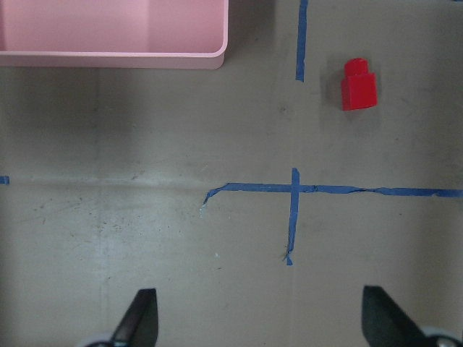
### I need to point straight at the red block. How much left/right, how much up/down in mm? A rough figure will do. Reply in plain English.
Jog 133 mm to the right and 138 mm up.

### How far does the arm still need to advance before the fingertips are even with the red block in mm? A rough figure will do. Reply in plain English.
Estimated 238 mm.

